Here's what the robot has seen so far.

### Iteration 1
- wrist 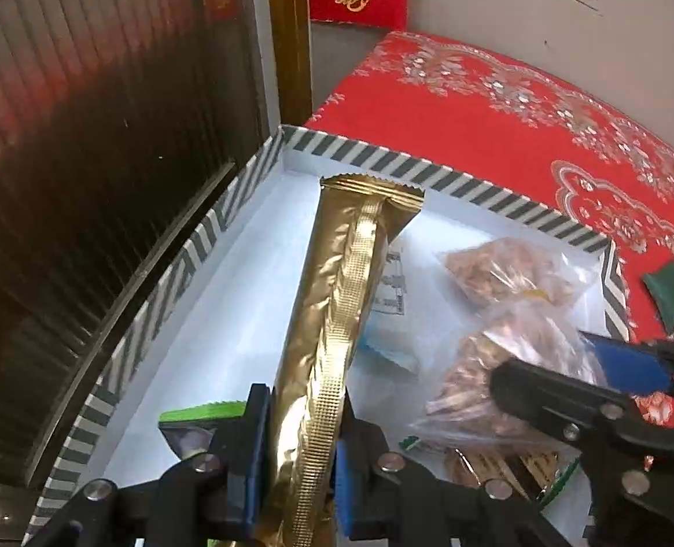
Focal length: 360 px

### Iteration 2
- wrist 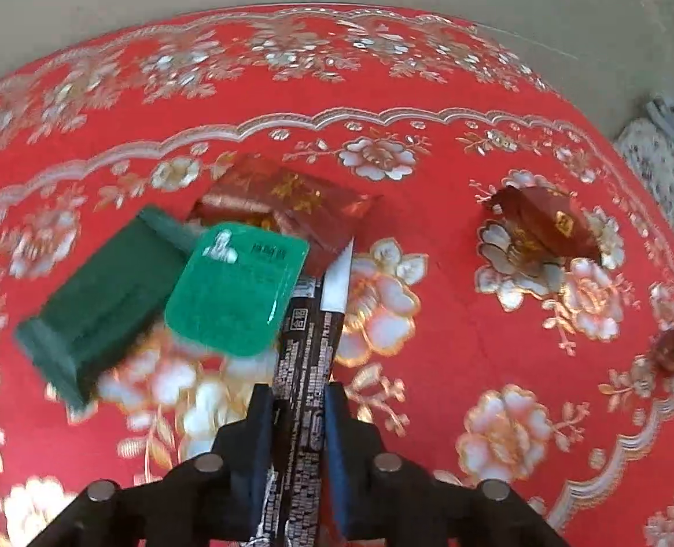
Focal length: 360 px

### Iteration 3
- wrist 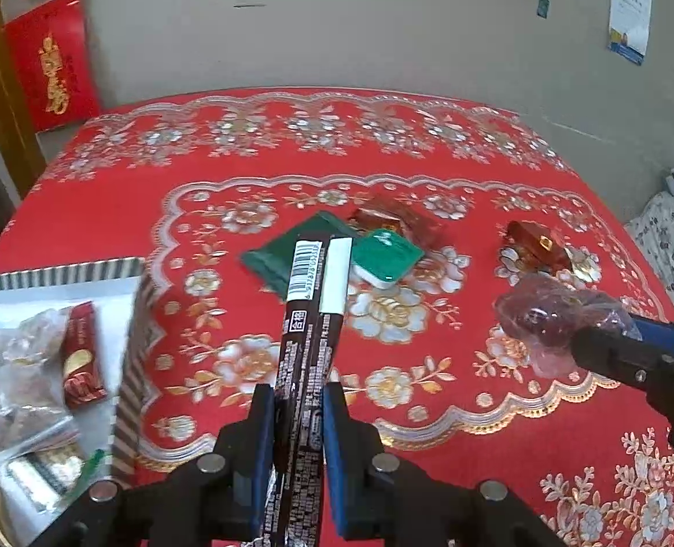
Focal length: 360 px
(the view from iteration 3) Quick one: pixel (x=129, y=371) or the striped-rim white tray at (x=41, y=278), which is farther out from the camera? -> the striped-rim white tray at (x=41, y=278)

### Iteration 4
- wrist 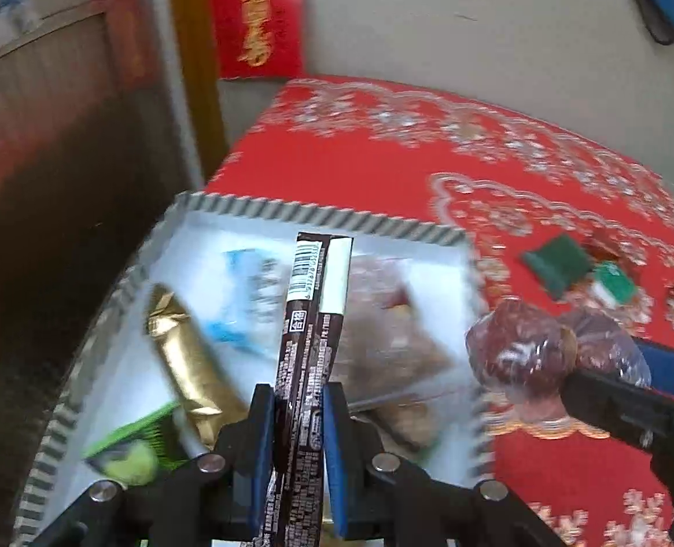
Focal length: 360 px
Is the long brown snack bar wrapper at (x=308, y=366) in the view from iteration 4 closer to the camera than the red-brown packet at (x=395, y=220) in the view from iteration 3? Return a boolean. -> true
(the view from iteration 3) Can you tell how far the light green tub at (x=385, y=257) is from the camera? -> 0.273 meters

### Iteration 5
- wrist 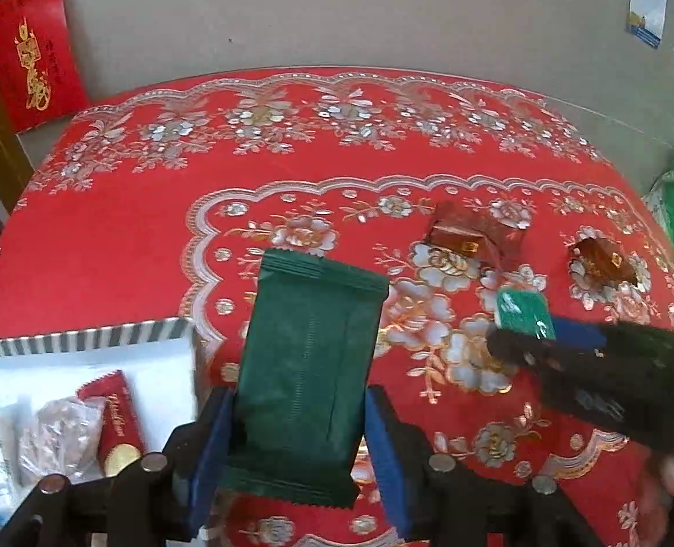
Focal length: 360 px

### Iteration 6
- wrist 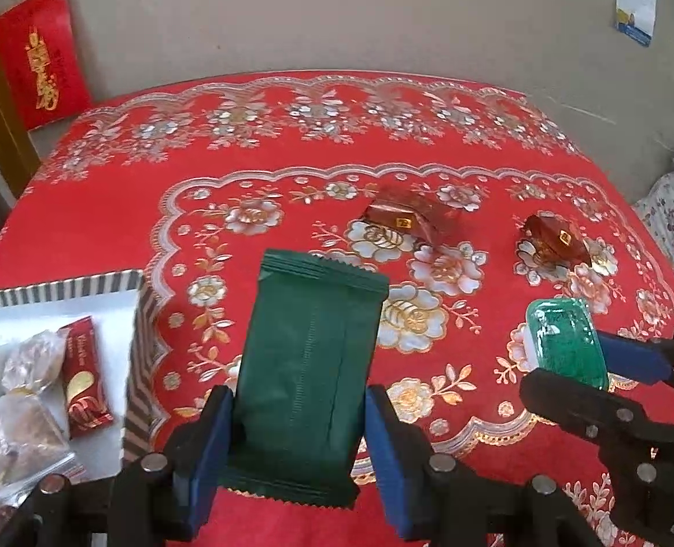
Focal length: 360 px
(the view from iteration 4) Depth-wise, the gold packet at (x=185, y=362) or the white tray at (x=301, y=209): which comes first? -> the gold packet
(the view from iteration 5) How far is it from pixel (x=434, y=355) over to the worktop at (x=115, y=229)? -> 0.260 meters
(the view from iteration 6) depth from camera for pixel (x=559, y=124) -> 0.687 meters
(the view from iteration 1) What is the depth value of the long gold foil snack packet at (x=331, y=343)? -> 0.103 meters
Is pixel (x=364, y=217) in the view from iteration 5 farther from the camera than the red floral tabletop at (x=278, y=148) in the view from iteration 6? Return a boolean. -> false
